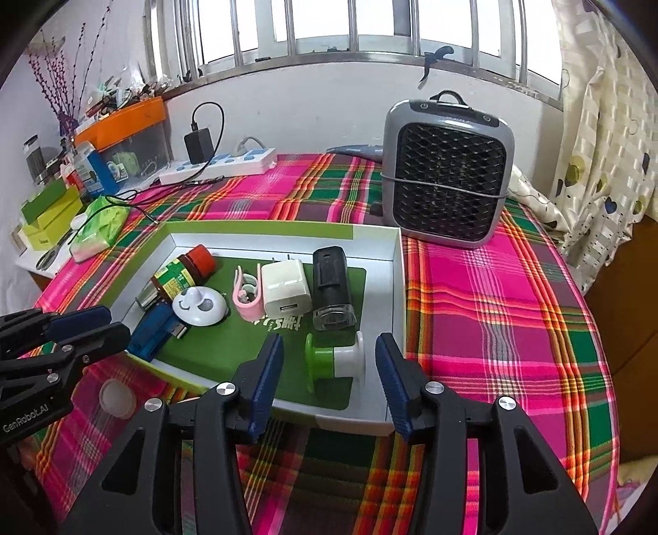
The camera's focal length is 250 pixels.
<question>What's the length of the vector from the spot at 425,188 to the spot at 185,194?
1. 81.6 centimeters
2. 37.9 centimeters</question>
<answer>2</answer>
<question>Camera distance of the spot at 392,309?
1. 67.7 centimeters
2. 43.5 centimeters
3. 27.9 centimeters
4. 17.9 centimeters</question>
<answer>4</answer>
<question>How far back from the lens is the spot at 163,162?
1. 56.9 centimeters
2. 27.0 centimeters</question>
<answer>1</answer>
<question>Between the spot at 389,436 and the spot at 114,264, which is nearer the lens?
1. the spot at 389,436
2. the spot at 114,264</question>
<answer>1</answer>
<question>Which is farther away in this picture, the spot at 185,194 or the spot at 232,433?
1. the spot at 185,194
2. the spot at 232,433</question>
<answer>1</answer>
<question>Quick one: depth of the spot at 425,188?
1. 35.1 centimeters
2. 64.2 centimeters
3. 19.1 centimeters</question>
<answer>3</answer>
